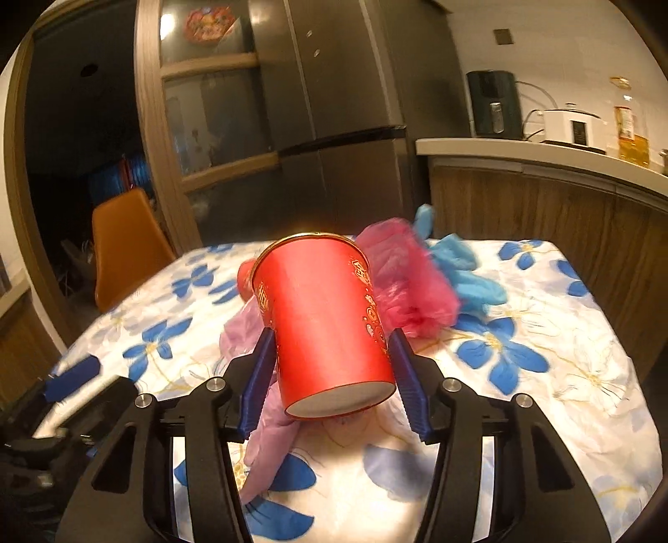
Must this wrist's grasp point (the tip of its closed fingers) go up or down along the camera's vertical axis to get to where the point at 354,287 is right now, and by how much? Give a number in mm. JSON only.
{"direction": "up", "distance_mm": 30}

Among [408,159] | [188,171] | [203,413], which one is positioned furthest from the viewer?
[188,171]

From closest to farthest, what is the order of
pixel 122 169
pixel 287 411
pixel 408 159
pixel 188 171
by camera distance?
pixel 287 411 → pixel 408 159 → pixel 188 171 → pixel 122 169

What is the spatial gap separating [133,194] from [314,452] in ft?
4.598

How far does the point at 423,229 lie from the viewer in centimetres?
18.5

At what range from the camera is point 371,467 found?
0.113m

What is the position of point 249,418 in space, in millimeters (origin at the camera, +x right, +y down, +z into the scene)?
(-26, 46, 69)

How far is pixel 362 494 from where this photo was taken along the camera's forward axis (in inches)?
3.93

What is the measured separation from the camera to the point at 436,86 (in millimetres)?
736

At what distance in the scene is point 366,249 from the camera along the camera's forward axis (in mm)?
181

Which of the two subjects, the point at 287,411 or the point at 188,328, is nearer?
the point at 287,411

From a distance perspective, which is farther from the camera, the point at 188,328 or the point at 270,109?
the point at 270,109

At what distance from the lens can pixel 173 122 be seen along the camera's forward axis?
0.851 metres

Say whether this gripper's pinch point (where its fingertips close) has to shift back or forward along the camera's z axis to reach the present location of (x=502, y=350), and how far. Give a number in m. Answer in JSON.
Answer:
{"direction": "forward", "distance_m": 0.043}

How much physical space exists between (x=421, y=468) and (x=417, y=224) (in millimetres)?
163

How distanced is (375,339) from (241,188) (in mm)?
1230

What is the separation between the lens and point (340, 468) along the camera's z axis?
0.381 feet

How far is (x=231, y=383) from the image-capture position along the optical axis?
80mm

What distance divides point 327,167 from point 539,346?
915 mm

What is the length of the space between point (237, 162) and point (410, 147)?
2.656 feet

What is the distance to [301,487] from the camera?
0.108 meters

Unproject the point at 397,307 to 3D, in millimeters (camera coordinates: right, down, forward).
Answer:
(46, 24, 176)

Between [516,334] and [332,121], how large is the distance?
856 mm

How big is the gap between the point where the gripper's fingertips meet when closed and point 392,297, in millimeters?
67

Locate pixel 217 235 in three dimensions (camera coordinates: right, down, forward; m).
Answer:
(-0.552, -0.181, 1.148)

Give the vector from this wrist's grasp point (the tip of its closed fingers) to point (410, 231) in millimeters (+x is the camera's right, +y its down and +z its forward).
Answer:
(51, -65, 37)

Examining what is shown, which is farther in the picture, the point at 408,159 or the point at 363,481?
the point at 408,159
